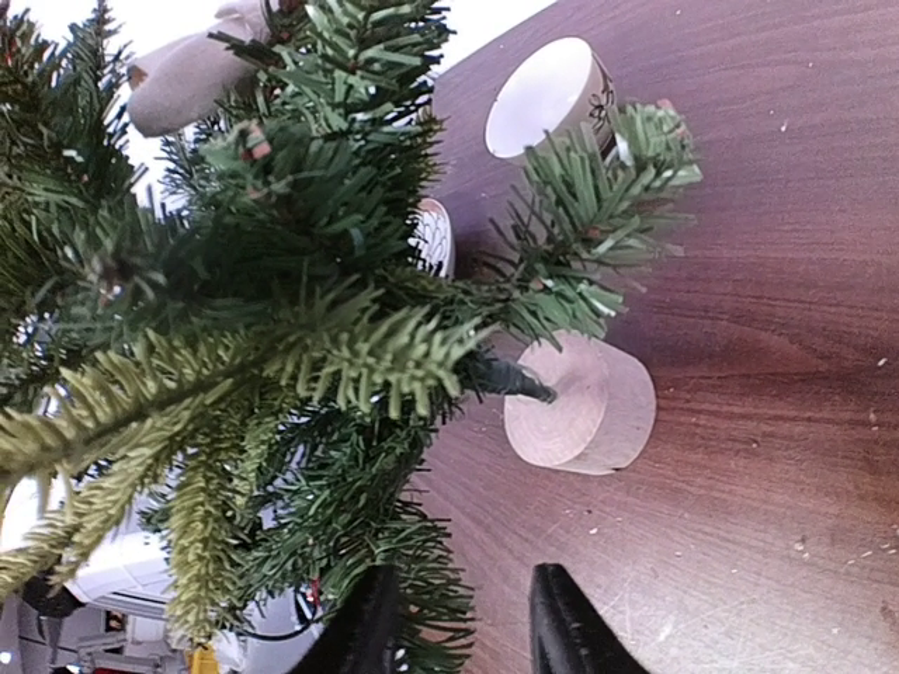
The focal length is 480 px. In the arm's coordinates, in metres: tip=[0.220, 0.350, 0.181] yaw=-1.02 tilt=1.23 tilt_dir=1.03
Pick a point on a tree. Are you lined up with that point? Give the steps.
Tree: at (250, 358)
Where the gripper would land if lowered straight down: (751, 563)
Gap right in the picture: about -0.004 m
Gap up in the picture: about 0.042 m
Picture right, in the arm's axes = (cos(yaw), sin(yaw)) = (cos(-1.02), sin(-1.02)) = (0.523, -0.852)
Picture up, in the arm's axes = (-sin(yaw), cos(yaw)) = (0.852, 0.523)
Move = gap right * picture right + gap up * picture up = -0.004 * (0.523, -0.852) + 0.042 * (0.852, 0.523) = (0.034, 0.025) m
New position = tip + move = (0.220, 0.350) + (0.034, 0.025) = (0.254, 0.375) m
Length of the move = sqrt(0.034^2 + 0.025^2) = 0.042 m
Lined up (within 0.02 m)? 0.042 >= 0.02, so no
